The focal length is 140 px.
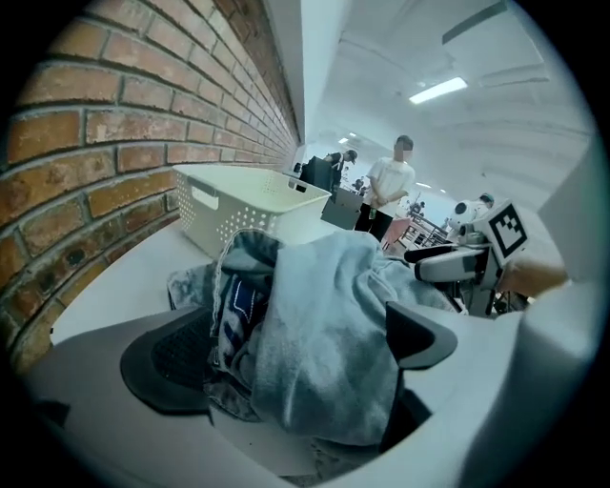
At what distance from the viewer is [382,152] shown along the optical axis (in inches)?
111.72

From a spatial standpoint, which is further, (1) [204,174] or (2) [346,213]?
(2) [346,213]

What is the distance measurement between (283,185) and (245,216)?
0.362 meters

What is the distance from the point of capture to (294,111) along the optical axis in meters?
1.079

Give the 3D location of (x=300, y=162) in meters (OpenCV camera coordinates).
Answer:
(-0.066, -1.728, 2.925)

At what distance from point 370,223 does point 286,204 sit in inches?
49.79

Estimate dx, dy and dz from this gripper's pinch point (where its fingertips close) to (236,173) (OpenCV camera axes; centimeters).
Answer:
(-19.2, -23.8, 24.3)

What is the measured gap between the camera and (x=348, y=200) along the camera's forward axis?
64.1cm

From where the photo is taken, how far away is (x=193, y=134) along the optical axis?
0.256m

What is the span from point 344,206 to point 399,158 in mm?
1259

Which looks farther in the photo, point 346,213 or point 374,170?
point 374,170

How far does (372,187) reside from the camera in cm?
140.0

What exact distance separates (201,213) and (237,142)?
480 millimetres

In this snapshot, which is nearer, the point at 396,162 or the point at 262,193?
the point at 262,193

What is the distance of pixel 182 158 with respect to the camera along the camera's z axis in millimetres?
261

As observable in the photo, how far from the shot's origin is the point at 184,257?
8.44 inches

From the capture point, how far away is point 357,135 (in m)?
2.683

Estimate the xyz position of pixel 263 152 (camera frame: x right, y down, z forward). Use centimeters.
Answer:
(-26.5, -58.9, 84.2)

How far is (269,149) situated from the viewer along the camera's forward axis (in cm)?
94.1

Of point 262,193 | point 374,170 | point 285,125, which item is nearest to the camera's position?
point 262,193

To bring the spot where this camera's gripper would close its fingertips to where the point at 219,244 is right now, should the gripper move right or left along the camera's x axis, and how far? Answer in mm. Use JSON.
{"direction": "left", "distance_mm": 143}

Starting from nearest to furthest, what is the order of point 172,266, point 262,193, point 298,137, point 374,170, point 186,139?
1. point 172,266
2. point 186,139
3. point 262,193
4. point 374,170
5. point 298,137

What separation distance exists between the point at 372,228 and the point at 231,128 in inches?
59.16

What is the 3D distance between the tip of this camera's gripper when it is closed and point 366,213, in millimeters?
1552

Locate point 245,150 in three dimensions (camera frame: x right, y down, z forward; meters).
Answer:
(-0.278, -0.434, 0.590)

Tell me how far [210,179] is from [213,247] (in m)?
0.174
